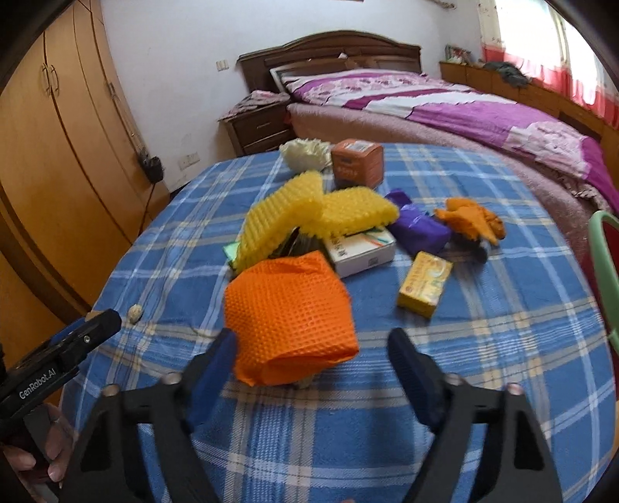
Tell me how far it is between the surface at [308, 238] and the surface at [114, 308]. Measure in inches. Roughly is fine. Digits only.
Answer:
10
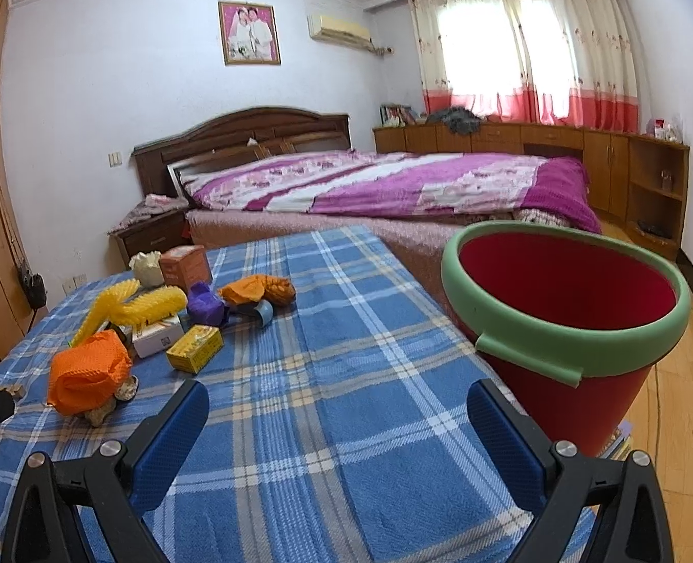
Tell me how far it is between the surface at [483, 257] and the surface at [236, 65]. Measure in inches. Roughly is fine. Digits only.
Answer:
102
